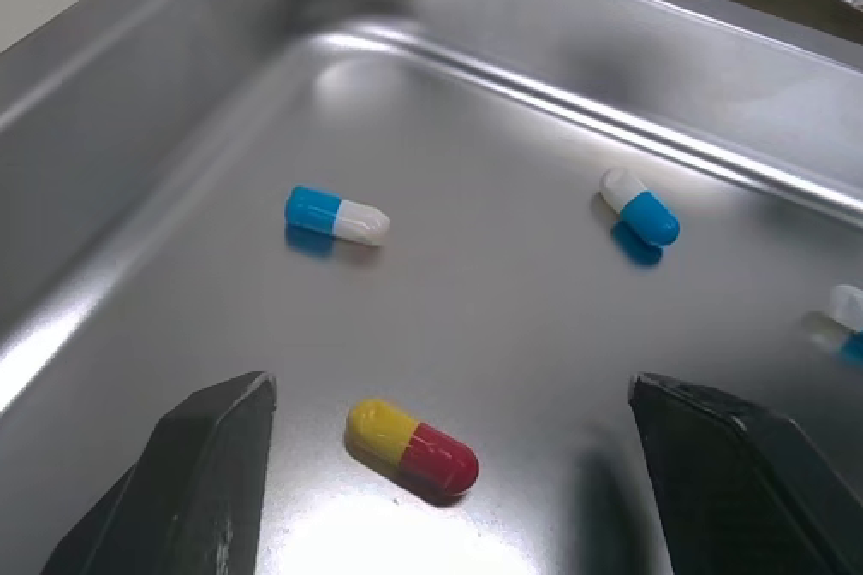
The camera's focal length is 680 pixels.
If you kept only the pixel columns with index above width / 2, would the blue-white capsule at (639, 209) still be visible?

Yes

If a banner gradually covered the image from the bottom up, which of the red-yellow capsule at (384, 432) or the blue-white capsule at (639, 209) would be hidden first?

The red-yellow capsule

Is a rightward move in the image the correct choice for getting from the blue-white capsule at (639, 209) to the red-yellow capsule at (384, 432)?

No

